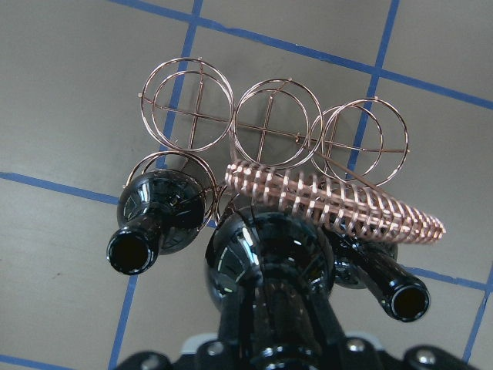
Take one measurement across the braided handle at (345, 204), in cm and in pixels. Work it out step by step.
Physical span ~ 9.3 cm
Endpoints: (226, 168), (442, 234)
Span in the image = sqrt((442 - 226)**2 + (234 - 168)**2) = 226 px
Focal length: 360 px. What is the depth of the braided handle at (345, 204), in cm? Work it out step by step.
Distance from the camera = focal length * physical span / span in the image = 360 * 9.3 / 226 = 14.8 cm
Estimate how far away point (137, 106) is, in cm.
43.6
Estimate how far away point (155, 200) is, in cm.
26.8
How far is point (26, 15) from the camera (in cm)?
41.7
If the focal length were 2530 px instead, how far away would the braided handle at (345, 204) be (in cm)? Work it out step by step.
Distance from the camera = focal length * physical span / span in the image = 2530 * 9.3 / 226 = 104.1 cm
